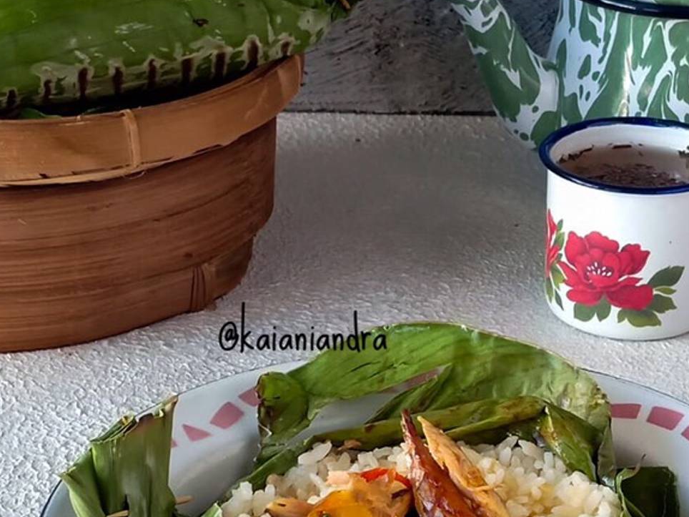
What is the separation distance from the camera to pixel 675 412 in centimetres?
56

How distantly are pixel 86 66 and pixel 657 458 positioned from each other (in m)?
0.35

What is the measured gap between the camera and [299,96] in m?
1.03

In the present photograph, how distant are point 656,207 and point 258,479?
0.89ft

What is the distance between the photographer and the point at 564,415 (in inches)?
21.6

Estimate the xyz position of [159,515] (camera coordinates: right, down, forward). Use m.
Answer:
(-0.08, 0.11, 0.52)

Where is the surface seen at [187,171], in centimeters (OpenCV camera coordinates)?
(-9, -5, 69)

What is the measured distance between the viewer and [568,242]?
0.70 meters

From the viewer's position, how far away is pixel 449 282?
2.58 feet

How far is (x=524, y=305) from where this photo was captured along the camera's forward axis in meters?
0.76

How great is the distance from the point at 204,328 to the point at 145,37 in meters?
0.17

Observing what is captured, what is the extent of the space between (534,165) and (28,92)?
41 cm

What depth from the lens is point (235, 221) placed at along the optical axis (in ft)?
2.41

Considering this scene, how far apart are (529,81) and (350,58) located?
215 millimetres

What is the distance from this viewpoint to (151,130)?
646 mm

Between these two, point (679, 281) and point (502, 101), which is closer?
point (679, 281)

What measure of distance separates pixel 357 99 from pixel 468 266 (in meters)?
0.27

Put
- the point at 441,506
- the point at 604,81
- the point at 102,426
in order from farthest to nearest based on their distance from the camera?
1. the point at 604,81
2. the point at 102,426
3. the point at 441,506

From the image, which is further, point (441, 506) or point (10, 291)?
point (10, 291)

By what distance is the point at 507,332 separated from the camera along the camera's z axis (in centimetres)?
73

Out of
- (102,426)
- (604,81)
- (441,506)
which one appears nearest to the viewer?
(441,506)

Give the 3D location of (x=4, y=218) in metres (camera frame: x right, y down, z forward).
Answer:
(-0.17, -0.02, 0.65)

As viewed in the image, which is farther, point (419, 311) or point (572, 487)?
point (419, 311)
